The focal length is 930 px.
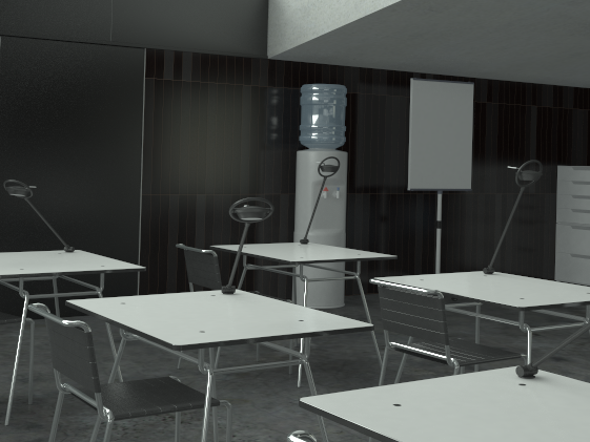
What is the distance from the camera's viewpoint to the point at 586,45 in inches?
304

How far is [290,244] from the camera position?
5.74 meters

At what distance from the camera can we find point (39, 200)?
21.6 ft

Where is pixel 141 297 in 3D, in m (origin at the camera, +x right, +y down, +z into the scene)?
(-0.56, 0.28, 3.46)

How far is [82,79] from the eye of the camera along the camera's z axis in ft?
21.9

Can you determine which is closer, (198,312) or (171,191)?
(198,312)

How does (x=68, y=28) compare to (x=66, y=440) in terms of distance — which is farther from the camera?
(x=68, y=28)

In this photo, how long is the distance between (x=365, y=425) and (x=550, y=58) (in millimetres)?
6831

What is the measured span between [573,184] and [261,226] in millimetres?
3475

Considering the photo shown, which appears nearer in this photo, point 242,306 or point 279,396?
point 242,306

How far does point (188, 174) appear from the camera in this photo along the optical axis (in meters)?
7.17

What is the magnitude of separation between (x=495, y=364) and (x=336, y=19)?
274cm

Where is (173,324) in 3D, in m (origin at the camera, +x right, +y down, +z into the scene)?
(-0.38, 0.32, 2.92)

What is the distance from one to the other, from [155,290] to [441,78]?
11.0 ft

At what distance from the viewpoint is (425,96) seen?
312 inches

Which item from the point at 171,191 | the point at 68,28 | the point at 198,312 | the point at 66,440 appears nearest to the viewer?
the point at 198,312

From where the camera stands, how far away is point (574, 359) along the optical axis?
18.7 ft

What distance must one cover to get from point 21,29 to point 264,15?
1.99 metres

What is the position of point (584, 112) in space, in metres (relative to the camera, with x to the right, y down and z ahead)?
(3.01, -1.13, 9.63)

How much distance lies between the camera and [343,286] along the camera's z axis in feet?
24.7

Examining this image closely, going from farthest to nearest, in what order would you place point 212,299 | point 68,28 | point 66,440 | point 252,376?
point 68,28, point 252,376, point 66,440, point 212,299

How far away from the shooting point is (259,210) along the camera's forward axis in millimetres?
3103

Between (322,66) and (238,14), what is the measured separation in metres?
0.90
